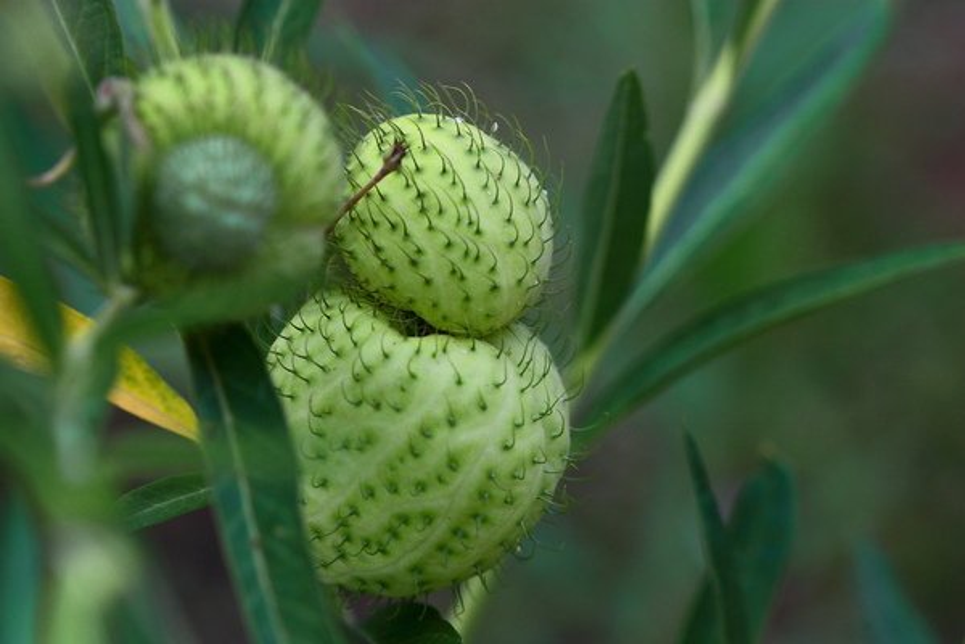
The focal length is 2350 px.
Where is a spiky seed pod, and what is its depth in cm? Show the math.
Pixel: (417, 445)
Edges: (291, 322), (520, 541)
Size in the image = √((520 - 291)² + (541 - 322)²) = 317 px
Real size ≈ 5.4 cm
Distance = focal length · real size / size in the image = 2350 · 5.4 / 317 = 40.0 cm
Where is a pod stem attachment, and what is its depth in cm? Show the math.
Pixel: (378, 176)
Edges: (340, 216), (406, 147)
Size in the image = √((406 - 340)² + (216 - 147)²) = 95 px
Real size ≈ 1.7 cm
Distance = focal length · real size / size in the image = 2350 · 1.7 / 95 = 42.1 cm
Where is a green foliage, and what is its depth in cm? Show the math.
Pixel: (615, 210)
Edges: (589, 342), (634, 74)
Size in the image = √((634 - 589)² + (342 - 74)²) = 272 px
Real size ≈ 6.0 cm
Distance = focal length · real size / size in the image = 2350 · 6.0 / 272 = 51.8 cm
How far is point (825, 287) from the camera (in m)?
0.494
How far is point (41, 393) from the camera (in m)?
0.330
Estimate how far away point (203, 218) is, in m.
0.354
